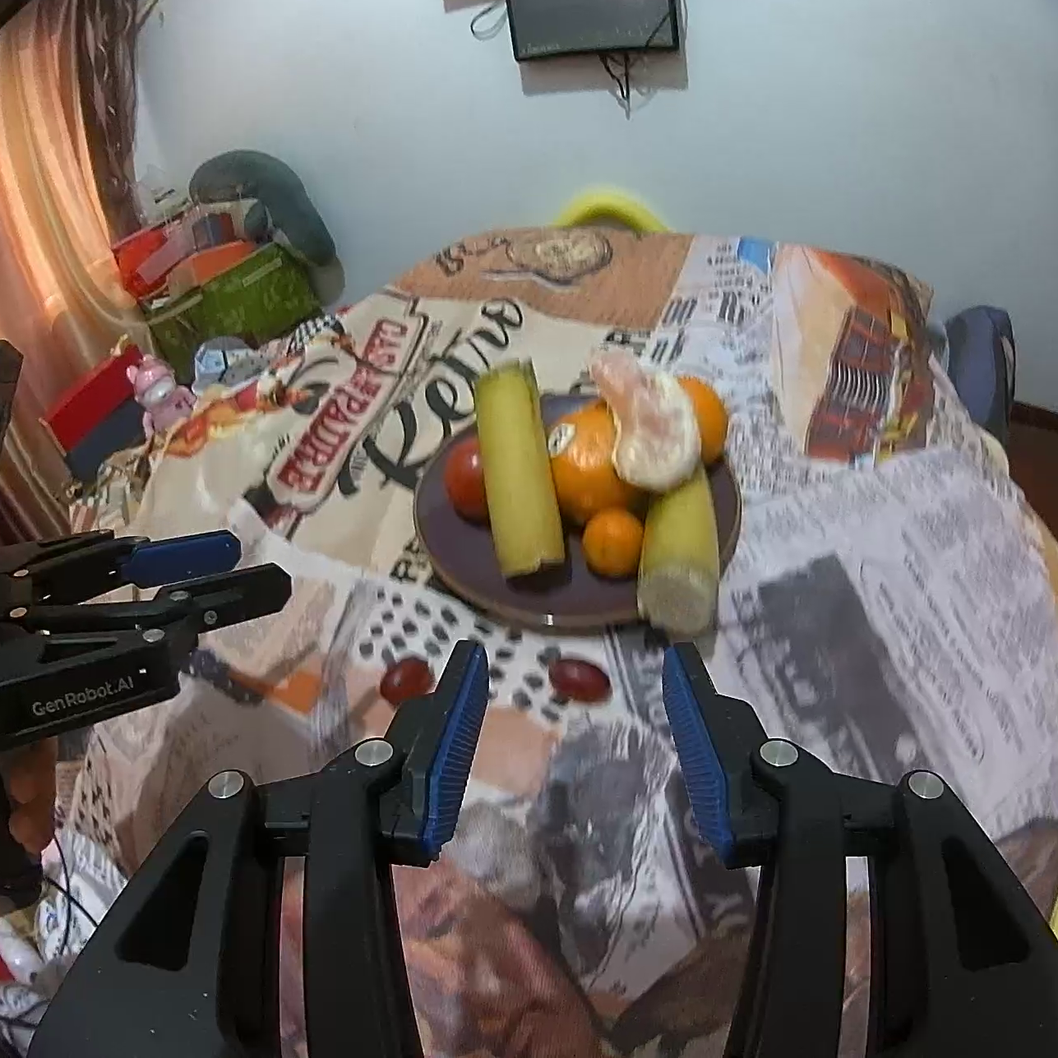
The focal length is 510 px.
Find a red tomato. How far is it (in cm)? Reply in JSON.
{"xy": [464, 481], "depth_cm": 27.9}
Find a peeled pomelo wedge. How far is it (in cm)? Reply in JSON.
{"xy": [657, 447], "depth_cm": 25.2}
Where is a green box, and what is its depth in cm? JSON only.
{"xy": [264, 295], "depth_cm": 122.3}
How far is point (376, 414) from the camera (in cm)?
41.4
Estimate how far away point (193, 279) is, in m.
0.996
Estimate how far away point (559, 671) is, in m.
0.226
